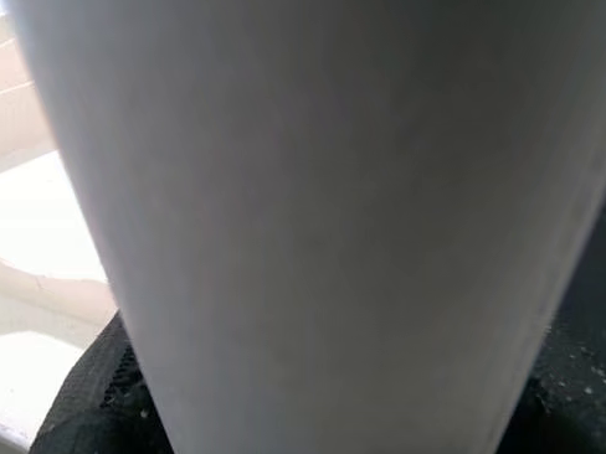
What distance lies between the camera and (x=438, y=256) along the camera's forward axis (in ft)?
0.164

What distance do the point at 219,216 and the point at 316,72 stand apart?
0.055 feet

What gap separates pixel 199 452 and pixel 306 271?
2.8 cm

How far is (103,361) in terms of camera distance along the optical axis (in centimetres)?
6.6

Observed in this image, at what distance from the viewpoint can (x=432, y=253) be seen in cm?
5.0

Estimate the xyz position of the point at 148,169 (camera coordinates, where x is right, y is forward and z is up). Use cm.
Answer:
(-1.5, 4.8, 0.6)

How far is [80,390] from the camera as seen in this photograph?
6.3cm

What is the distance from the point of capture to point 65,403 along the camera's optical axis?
6.2 centimetres

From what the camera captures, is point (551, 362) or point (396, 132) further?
point (551, 362)

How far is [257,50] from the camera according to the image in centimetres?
4.1

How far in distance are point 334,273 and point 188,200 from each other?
16 mm

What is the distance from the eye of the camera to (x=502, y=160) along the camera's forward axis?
0.153 ft

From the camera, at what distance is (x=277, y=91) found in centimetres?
4.2

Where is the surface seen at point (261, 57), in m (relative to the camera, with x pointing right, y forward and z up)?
(-0.003, 0.041, 0.014)

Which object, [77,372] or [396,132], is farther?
[77,372]

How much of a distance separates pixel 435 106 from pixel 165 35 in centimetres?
2.4
